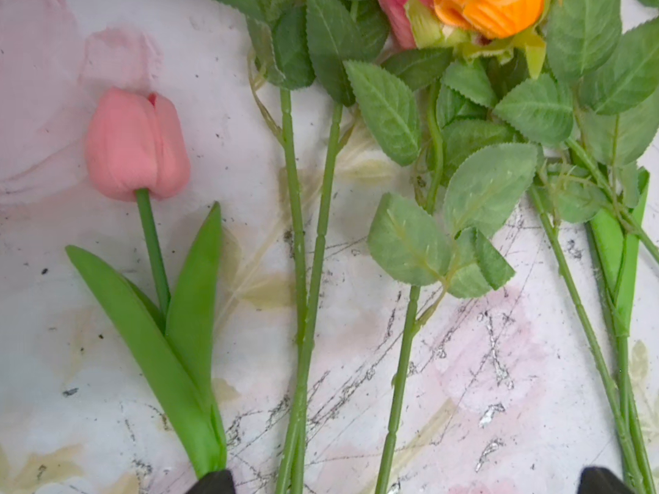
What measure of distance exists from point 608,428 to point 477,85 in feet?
0.685

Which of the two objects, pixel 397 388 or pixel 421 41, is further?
pixel 421 41

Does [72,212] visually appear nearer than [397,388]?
No

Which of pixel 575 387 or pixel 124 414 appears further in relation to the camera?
pixel 575 387

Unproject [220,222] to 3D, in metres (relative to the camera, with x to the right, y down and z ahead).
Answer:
(-0.049, -0.010, 0.208)

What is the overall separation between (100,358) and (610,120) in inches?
11.04

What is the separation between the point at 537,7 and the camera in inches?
6.95

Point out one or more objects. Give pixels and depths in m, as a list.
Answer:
- pink tulip [135,145]: 0.180 m

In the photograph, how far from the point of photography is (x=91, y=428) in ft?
0.632

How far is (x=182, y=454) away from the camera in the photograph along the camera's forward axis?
0.195 metres

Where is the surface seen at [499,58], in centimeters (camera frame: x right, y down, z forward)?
(9.2, -9.4, 20.9)

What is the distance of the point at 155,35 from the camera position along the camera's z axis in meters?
0.223

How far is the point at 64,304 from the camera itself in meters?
0.199

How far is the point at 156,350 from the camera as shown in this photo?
18.2 centimetres

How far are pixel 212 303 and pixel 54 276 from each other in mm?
65

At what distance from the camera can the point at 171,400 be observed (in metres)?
0.181

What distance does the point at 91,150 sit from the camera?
183mm

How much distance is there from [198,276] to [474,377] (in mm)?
150
